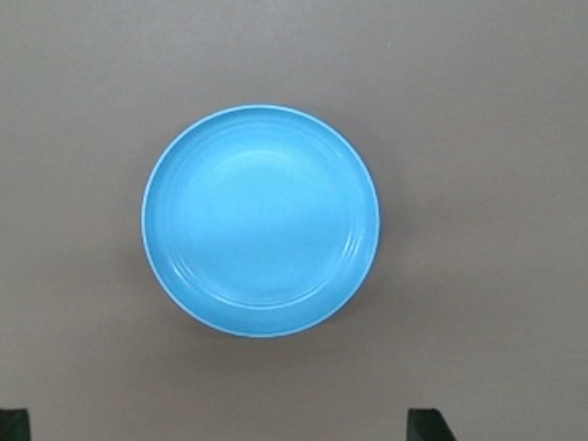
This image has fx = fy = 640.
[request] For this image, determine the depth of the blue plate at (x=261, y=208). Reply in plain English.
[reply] The camera sees the blue plate at (x=261, y=208) at a depth of 0.548 metres.
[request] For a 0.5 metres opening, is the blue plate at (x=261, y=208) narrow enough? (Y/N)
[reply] Y
